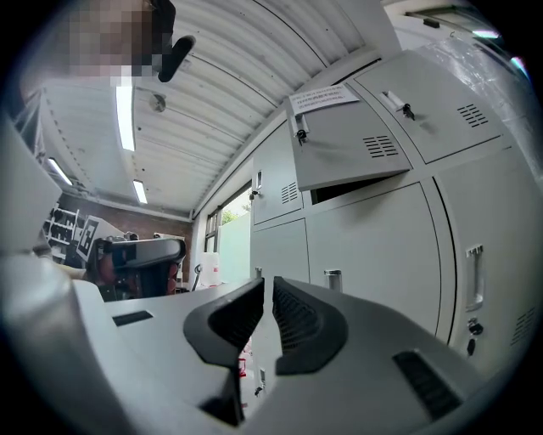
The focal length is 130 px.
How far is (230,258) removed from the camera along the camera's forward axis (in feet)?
7.955

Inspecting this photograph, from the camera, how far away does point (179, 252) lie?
13.8 centimetres

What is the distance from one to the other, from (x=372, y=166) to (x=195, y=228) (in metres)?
4.774

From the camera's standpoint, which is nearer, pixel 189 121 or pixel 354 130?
pixel 354 130

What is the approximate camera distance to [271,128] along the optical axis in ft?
4.514

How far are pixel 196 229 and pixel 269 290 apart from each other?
427.8cm

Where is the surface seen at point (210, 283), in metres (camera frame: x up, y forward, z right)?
(-0.887, 1.491, -0.807)

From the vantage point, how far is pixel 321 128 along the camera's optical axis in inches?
11.42

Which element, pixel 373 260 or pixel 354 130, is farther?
pixel 354 130

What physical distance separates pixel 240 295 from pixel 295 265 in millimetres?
313

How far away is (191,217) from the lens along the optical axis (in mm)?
4262

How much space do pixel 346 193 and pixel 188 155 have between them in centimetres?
248.4

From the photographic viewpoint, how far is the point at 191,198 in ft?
11.099

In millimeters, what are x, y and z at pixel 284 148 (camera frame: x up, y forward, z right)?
(288, 507, 54)

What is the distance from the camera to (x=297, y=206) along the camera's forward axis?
0.398 metres

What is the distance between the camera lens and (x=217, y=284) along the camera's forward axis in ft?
5.102

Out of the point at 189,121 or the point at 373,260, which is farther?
the point at 189,121
